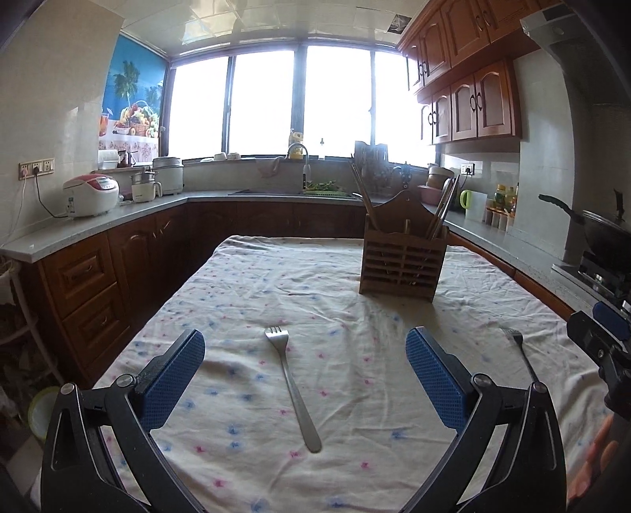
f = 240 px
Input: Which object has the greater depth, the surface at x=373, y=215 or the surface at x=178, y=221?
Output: The surface at x=178, y=221.
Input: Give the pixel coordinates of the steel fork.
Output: x=292, y=385
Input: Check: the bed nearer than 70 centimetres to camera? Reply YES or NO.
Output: Not visible.
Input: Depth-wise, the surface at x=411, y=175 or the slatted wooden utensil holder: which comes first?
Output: The slatted wooden utensil holder.
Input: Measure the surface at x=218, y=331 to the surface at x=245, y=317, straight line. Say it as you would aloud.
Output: Five centimetres.
